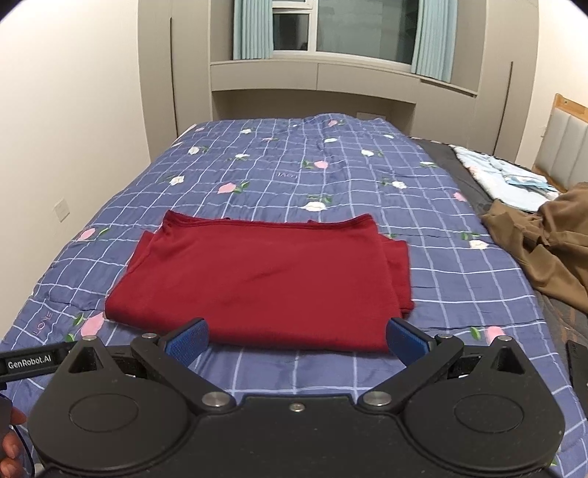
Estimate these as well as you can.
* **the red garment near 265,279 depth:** 38 centimetres
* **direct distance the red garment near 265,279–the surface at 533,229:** 66 centimetres
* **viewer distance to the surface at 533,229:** 50 centimetres
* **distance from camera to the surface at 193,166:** 75 centimetres
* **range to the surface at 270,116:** 175 centimetres
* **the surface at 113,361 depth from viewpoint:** 6 centimetres
